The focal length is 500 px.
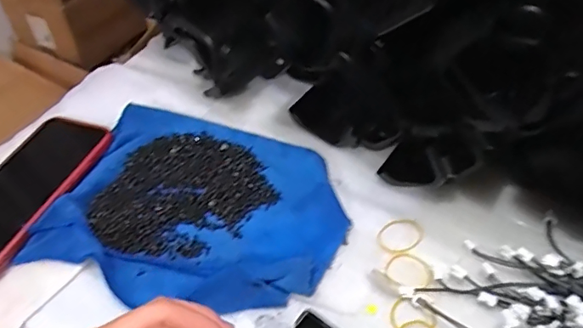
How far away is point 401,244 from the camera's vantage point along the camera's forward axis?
1.185 ft

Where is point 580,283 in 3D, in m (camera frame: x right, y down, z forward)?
(0.183, 0.076, 0.319)

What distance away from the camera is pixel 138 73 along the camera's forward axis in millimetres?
525

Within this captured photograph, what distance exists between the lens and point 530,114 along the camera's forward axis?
0.314 metres

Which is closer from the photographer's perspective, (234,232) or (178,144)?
(234,232)

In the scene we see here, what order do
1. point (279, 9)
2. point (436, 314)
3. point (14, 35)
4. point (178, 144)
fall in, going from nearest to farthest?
point (436, 314), point (279, 9), point (178, 144), point (14, 35)

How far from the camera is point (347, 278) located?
0.351 m

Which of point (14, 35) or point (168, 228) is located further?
point (14, 35)

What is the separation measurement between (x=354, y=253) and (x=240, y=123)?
173 millimetres

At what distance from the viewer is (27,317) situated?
0.354 m

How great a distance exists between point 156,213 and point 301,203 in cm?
11.3

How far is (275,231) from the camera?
371 millimetres

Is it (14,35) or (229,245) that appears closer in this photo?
(229,245)

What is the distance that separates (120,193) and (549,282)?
12.59 inches

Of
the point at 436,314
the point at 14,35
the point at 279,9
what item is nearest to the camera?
the point at 436,314

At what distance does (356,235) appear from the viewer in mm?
367

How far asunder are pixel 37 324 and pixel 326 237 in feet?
0.695

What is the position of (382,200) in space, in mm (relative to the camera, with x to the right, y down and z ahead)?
(70, 28, 386)

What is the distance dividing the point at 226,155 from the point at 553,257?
25.5 centimetres

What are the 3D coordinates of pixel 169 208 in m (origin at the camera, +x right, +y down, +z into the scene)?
(-0.096, 0.035, 0.396)

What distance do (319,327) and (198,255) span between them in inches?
4.32

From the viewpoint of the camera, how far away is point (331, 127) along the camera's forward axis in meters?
0.428

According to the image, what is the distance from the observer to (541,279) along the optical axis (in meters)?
0.326
